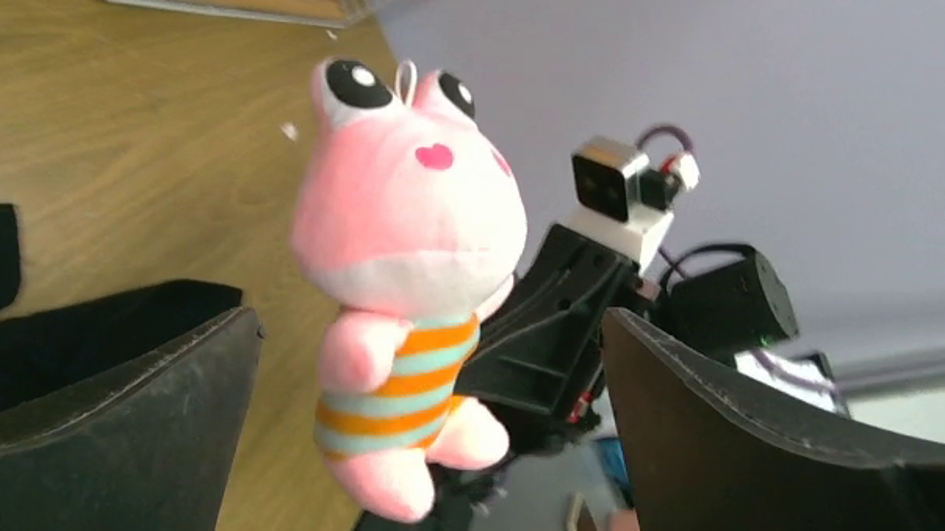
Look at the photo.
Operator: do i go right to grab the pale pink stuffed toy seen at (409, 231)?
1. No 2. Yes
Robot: 1
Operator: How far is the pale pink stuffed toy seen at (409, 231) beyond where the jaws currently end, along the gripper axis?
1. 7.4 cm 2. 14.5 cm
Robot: 1
